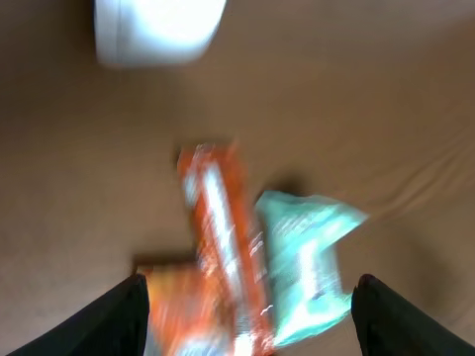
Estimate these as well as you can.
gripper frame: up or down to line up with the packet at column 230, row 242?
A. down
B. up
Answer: A. down
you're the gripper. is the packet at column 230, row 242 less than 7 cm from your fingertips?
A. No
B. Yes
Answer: A. No
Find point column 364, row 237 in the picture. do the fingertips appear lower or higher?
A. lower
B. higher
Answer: A. lower
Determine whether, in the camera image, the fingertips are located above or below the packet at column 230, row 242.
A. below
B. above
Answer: A. below
